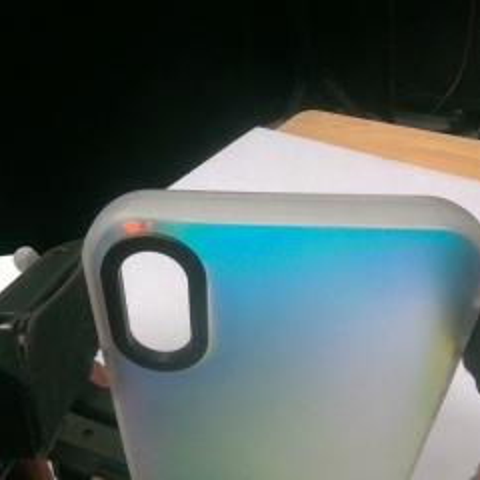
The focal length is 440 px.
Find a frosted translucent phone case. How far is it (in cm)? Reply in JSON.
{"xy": [341, 281], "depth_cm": 7.3}
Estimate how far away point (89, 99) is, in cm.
100.3
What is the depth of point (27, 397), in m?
0.07
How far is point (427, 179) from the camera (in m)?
0.42
